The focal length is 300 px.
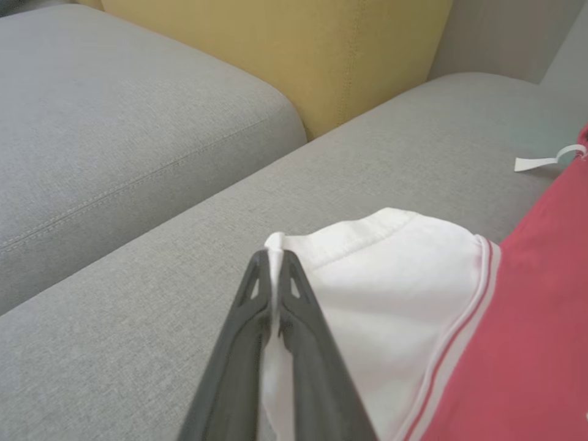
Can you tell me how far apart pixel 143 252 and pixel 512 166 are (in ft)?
1.206

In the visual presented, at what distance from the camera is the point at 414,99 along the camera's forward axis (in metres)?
0.459

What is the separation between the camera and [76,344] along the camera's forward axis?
18.5cm

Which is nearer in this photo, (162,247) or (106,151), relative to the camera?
(162,247)

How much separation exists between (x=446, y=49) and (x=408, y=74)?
0.137m

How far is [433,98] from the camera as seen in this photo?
1.502ft

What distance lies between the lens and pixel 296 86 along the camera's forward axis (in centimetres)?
56.3

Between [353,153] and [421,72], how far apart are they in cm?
41.7

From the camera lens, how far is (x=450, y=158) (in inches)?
12.71

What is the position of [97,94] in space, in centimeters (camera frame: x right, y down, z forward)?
(-30.2, -19.5, 44.3)

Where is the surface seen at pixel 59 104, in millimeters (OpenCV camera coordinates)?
(-350, -175, 423)

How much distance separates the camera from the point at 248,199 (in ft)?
0.973

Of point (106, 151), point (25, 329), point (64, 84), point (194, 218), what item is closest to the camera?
point (25, 329)

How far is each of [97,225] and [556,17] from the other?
0.782 m

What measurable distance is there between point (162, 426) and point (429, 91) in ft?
1.770

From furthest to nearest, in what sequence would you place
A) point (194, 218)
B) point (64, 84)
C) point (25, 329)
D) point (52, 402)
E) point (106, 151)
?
point (64, 84)
point (106, 151)
point (194, 218)
point (25, 329)
point (52, 402)

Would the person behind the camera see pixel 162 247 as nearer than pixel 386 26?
Yes

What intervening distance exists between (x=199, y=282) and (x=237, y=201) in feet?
0.338

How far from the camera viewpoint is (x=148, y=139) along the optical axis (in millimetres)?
393

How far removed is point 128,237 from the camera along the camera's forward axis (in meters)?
0.365

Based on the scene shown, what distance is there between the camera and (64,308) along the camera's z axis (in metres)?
0.211

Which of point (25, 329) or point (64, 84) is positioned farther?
point (64, 84)

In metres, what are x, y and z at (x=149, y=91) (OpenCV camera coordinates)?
(-0.226, -0.202, 0.459)
